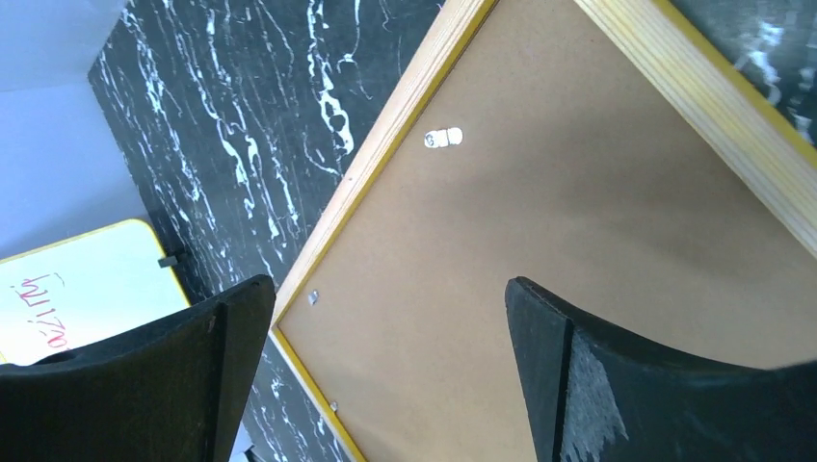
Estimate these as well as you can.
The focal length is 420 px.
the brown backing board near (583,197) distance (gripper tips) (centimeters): 9.4
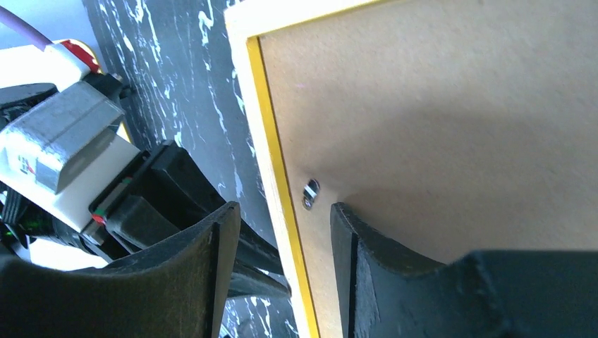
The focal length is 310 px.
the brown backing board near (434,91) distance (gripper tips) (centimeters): 8.5
